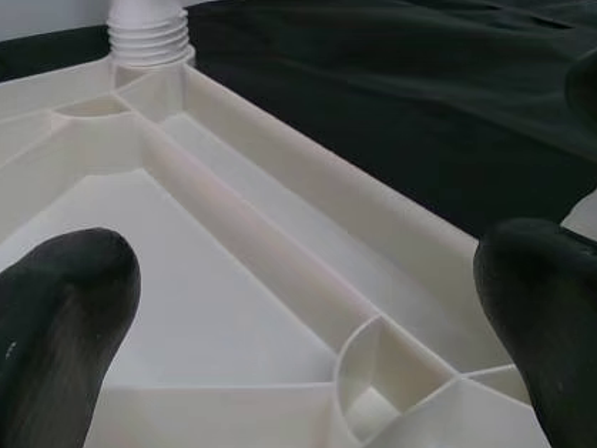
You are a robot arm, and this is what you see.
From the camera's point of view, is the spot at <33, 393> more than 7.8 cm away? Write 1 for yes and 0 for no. 0
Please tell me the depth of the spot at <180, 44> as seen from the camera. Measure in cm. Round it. 35 cm
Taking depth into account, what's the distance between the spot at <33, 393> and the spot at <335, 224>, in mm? 207 mm
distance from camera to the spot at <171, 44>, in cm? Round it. 34 cm
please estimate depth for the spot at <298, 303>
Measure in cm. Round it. 22 cm
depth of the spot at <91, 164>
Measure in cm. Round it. 31 cm
